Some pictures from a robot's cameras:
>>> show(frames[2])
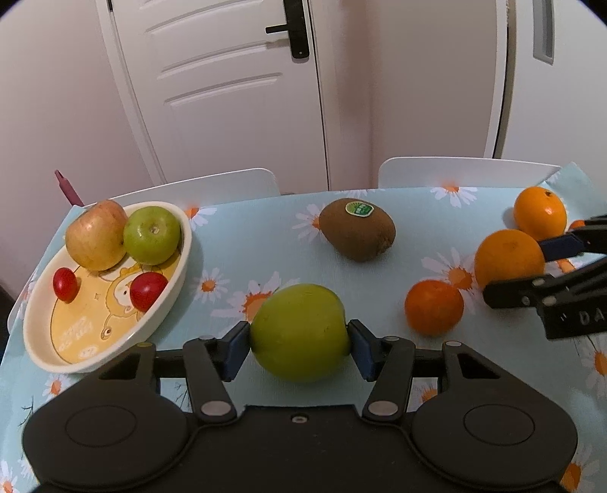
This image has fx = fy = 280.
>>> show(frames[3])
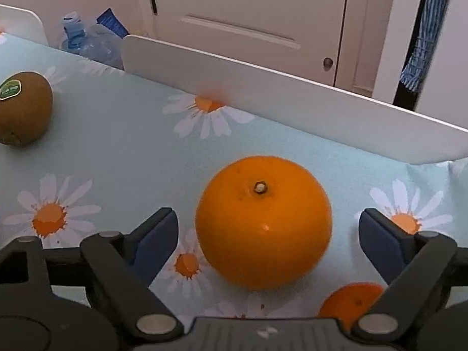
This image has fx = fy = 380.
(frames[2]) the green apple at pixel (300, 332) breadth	5 centimeters
